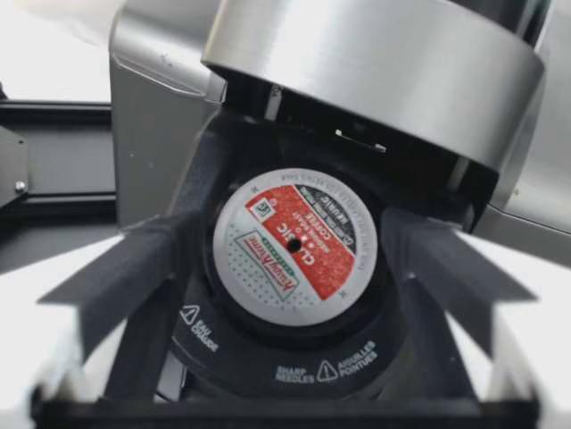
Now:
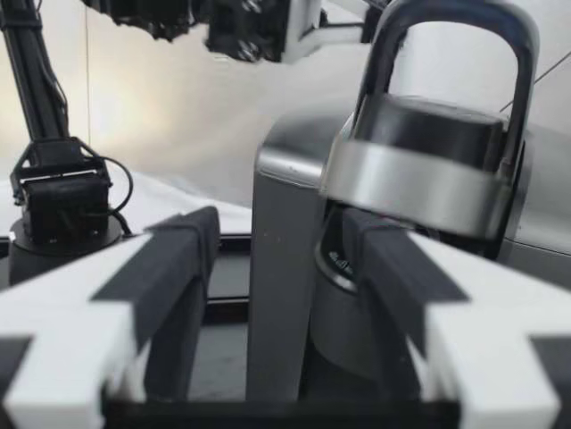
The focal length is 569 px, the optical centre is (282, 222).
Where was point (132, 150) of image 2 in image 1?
out of view
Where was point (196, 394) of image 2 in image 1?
hidden
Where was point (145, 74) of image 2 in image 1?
out of view
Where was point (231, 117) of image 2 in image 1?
out of view
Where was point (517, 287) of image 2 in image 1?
on the gripper
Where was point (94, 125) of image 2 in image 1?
out of view
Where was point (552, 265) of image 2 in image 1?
[554, 249]
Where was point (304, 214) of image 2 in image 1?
[187, 134]
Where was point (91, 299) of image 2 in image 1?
on the gripper
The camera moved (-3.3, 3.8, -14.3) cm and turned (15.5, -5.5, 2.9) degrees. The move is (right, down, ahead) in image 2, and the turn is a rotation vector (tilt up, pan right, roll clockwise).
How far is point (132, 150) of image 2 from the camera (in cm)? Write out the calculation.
Match in image 1: out of view, so can't triangulate
Depth ~ 103.8 cm
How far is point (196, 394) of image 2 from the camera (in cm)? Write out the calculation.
Match in image 1: hidden, so can't triangulate
Depth ~ 57.6 cm
